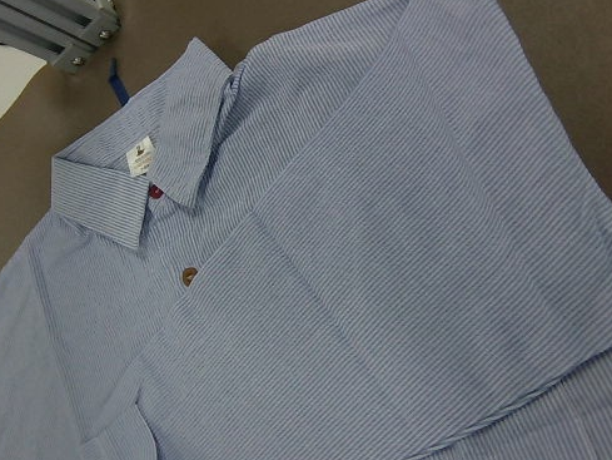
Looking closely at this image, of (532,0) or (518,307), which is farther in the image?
(532,0)

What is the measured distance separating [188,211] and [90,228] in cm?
9.1

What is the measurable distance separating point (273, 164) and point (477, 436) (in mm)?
205

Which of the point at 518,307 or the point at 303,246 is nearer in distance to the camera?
the point at 518,307

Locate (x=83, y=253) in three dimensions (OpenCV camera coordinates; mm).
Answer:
(-177, 19, 460)

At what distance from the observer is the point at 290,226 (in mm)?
370

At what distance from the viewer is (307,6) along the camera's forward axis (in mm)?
385

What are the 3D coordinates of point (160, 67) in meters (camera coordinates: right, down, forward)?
(-0.111, -0.124, 0.441)

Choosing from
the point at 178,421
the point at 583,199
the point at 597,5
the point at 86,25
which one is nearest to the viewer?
the point at 583,199

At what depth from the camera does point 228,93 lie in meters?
0.391

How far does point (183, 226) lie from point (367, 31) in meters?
0.183

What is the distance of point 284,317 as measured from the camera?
1.199ft

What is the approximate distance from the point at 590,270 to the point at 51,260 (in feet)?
1.307

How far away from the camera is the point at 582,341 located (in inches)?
10.97

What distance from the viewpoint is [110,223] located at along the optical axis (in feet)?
1.449

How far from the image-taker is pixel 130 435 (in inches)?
16.28

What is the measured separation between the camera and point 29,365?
1.567ft

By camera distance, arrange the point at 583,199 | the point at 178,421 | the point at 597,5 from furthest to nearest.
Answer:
the point at 178,421 > the point at 597,5 > the point at 583,199

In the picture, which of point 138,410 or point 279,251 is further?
point 138,410

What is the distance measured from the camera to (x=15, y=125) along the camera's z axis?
1.690ft

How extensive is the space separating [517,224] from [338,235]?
10.5 cm

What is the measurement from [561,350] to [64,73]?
17.00 inches

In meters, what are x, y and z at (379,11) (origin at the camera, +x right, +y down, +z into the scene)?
(0.046, -0.135, 0.358)
